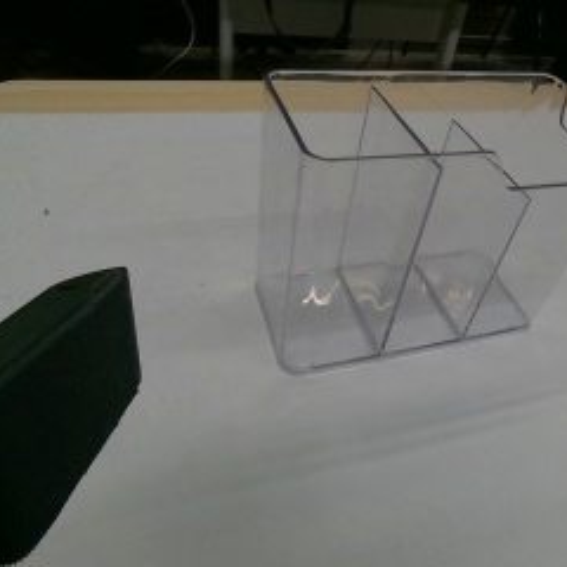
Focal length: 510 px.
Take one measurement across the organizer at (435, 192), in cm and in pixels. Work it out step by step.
Physical span ~ 11.7 cm
Edge pixels: (437, 342), (439, 73)
Span in the image = sqrt((439 - 437)**2 + (342 - 73)**2) = 269 px
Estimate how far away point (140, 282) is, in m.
0.244
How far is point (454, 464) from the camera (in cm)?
19.9
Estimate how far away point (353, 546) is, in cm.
17.2
